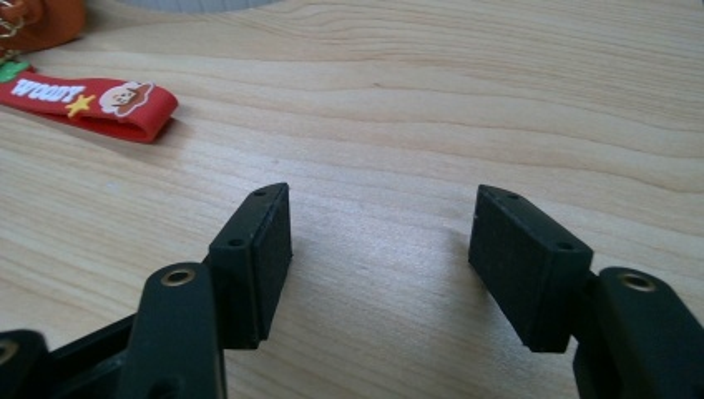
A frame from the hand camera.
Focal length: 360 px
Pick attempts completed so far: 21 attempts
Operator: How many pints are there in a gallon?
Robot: Eight pints
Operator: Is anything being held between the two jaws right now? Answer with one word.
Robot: No
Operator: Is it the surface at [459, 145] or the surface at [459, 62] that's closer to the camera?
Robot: surface at [459, 145]
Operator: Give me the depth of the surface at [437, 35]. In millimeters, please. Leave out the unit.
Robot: 156
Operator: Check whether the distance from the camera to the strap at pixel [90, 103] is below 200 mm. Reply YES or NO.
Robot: YES
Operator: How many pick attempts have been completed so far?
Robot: So far, 21 pick attempts have been completed.
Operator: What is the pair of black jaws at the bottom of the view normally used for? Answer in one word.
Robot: Gripping
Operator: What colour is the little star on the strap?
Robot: Yellow
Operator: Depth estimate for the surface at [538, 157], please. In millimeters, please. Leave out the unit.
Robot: 127
